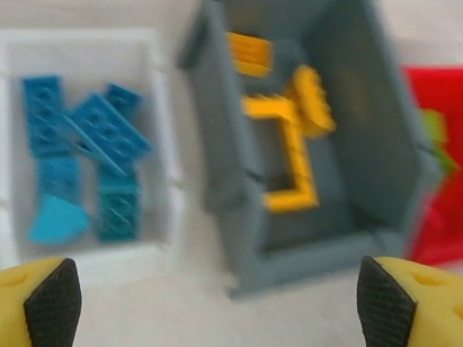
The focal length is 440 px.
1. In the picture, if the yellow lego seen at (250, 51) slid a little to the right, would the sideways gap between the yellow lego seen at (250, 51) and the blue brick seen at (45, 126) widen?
yes
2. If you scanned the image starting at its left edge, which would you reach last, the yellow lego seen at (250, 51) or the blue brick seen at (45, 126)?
the yellow lego
